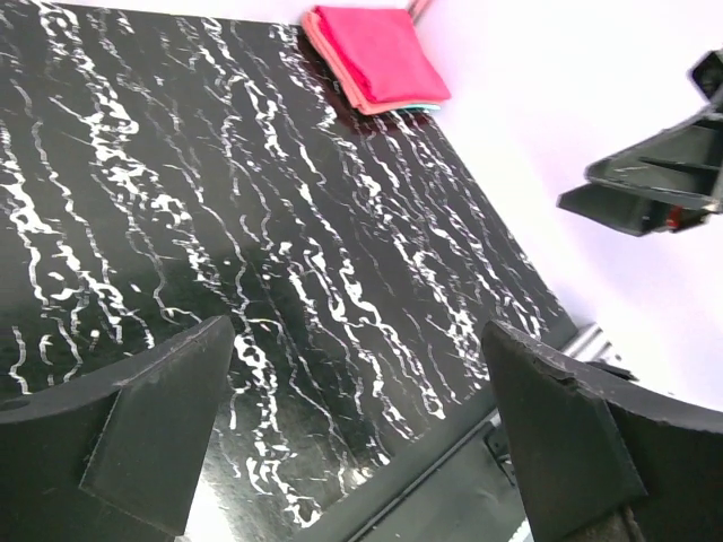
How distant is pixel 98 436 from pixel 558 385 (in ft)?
0.300

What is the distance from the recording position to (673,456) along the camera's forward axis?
0.199ft

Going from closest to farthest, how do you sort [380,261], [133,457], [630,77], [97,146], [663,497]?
[663,497] < [133,457] < [97,146] < [380,261] < [630,77]

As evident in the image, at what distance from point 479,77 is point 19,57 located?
737 millimetres

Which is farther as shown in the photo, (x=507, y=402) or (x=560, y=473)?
(x=507, y=402)

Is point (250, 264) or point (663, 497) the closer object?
point (663, 497)

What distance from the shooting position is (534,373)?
0.358ft

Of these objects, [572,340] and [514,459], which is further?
[572,340]

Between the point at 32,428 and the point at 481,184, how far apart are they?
87.5 cm

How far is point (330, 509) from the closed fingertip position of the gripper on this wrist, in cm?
37.1

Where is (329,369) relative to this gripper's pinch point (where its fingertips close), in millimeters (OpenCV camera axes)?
(-38, 92, 368)

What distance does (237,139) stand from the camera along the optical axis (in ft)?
1.998

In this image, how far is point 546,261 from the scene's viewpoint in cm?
85.0

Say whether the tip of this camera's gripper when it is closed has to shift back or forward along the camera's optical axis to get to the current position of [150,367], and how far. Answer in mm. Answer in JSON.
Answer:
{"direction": "back", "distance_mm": 50}

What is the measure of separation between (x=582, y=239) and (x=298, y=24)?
66.0 centimetres

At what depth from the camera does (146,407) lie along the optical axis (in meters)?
0.093

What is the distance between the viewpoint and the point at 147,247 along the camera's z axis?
18.71 inches

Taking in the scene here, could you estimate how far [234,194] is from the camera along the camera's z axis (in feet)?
1.849

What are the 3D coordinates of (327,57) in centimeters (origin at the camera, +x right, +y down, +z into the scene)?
(-6.4, -38.5, 77.2)

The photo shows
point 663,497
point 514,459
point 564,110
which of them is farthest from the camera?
point 564,110

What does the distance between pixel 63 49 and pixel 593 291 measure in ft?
2.995

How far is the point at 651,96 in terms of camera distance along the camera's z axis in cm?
67.9

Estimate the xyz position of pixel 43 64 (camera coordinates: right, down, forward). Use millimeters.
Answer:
(-377, -248, 514)

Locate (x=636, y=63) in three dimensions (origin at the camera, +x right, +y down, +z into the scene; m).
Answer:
(0.427, -0.330, 0.680)

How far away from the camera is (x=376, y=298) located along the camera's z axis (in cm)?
60.3

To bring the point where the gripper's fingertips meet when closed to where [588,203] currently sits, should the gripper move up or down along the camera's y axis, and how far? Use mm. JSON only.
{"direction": "up", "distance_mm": 86}

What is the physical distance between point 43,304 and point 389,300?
0.392m
